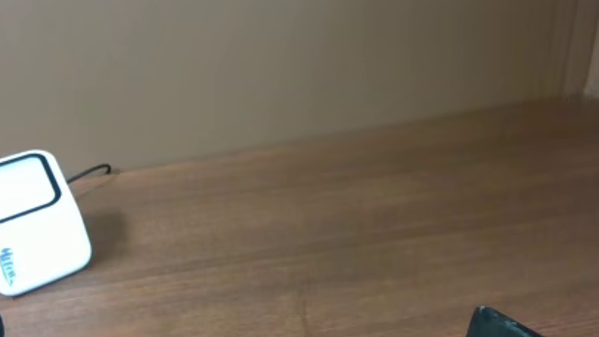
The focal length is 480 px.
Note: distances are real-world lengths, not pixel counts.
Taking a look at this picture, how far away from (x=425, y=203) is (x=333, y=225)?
9.8 centimetres

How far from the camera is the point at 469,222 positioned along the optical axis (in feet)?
1.531

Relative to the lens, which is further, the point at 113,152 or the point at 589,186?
the point at 113,152

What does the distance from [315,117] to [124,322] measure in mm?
381

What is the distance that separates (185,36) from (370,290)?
367 millimetres

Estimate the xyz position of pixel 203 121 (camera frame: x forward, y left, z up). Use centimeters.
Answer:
(61.9, 12.8, 6.1)

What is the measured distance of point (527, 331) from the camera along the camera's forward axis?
0.281 ft

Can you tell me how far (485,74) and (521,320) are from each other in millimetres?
419

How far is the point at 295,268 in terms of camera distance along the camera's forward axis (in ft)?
1.372

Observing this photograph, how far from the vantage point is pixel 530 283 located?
39.0 centimetres

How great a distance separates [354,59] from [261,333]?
1.298 ft

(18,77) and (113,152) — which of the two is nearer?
(18,77)

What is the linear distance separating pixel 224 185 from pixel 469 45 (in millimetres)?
377

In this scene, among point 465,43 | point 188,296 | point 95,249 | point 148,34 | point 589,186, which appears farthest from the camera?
point 465,43

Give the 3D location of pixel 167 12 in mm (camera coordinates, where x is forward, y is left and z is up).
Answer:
(549, 157, 186)

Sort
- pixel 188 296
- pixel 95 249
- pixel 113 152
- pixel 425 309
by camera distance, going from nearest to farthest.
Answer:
pixel 425 309, pixel 188 296, pixel 95 249, pixel 113 152

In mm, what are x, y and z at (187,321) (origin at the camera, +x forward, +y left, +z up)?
(366, 88, -119)

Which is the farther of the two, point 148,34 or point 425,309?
point 148,34

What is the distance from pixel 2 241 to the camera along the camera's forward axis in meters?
0.383

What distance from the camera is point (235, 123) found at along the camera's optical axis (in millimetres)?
631

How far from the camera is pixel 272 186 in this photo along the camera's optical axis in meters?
0.549

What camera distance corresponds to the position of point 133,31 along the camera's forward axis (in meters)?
0.548

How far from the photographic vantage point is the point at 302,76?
62.6cm
